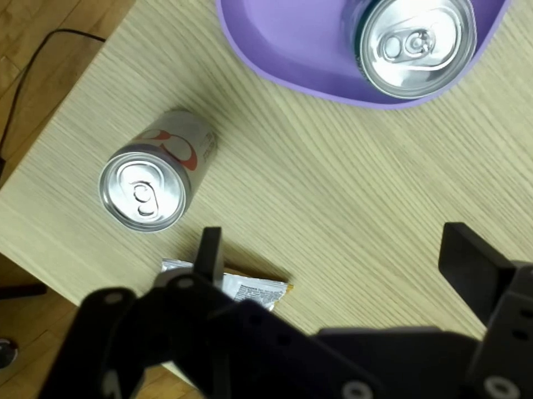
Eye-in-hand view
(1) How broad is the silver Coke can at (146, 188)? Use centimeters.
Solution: 5.0 centimeters
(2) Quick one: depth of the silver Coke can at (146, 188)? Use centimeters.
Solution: 24.2 centimeters
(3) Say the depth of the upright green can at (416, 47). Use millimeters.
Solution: 192 millimeters
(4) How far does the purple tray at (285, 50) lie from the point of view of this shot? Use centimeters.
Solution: 29.9 centimeters
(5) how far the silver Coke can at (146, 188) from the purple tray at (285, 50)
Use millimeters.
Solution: 146 millimeters
